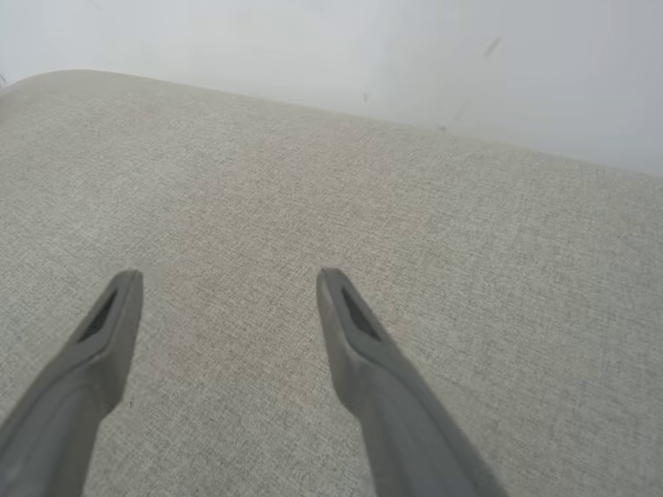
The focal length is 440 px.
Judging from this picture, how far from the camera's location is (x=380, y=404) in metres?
0.078

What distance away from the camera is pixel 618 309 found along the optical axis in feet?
0.634

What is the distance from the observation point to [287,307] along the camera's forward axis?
0.187 meters

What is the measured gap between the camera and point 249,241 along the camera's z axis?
21.5cm

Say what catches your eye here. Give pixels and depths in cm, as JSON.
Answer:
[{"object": "pale wall", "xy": [342, 23], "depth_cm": 45.4}]

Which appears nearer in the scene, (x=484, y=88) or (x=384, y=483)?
(x=384, y=483)

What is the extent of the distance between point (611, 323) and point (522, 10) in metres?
0.300

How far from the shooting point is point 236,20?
0.502m

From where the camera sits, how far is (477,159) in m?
0.283

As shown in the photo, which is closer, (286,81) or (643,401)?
(643,401)

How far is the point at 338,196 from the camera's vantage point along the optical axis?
243 mm

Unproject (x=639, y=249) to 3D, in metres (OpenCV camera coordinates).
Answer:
(0.135, 0.000, 0.221)

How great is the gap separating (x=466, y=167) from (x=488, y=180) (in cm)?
1.8

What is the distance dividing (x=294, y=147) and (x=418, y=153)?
7.7cm

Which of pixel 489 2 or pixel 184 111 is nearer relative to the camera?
pixel 184 111

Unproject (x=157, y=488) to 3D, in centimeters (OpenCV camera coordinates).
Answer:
(-5.7, 8.0, 13.7)

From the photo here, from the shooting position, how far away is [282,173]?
0.259 m

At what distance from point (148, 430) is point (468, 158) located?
0.233 metres
